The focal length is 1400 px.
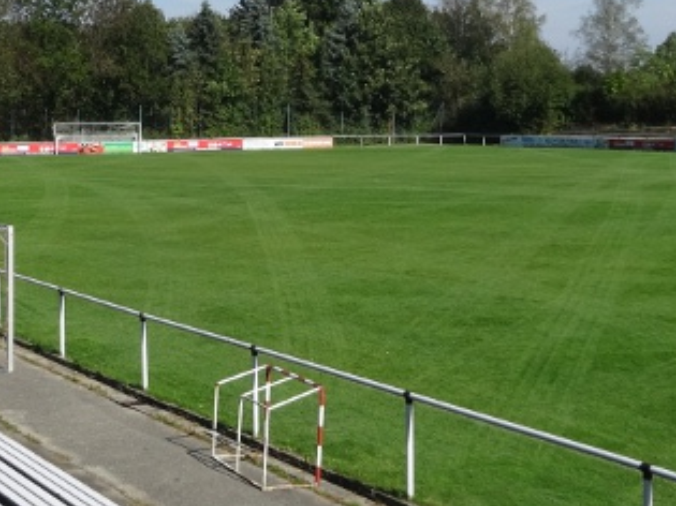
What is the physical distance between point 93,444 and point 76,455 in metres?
0.44

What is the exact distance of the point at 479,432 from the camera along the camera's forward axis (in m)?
15.5

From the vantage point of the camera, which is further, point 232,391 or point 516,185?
point 516,185

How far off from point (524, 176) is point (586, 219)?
1825cm

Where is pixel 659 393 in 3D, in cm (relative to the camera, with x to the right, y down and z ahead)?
(394, 174, 1757)

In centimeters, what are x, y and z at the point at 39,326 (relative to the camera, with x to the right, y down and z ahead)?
(-456, 113, 2109)

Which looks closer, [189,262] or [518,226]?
[189,262]

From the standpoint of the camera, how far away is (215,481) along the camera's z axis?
12287mm

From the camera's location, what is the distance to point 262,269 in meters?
29.0

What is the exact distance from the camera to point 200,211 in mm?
41930

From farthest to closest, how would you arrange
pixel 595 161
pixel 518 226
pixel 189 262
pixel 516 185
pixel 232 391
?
pixel 595 161
pixel 516 185
pixel 518 226
pixel 189 262
pixel 232 391

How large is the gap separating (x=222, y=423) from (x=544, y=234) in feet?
68.8

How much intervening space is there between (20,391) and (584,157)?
59348 mm

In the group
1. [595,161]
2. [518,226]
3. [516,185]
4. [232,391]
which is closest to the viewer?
[232,391]

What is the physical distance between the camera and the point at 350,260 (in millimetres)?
30332

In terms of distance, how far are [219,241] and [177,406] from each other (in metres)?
18.8

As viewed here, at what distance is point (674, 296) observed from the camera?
25.2 metres

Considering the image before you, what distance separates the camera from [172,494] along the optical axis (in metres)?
11.8

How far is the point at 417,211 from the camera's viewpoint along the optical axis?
4114cm

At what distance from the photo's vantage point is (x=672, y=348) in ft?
66.9

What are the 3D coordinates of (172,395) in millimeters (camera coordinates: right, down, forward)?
(-1955, 1686, 16379)

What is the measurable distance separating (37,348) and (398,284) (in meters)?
9.36
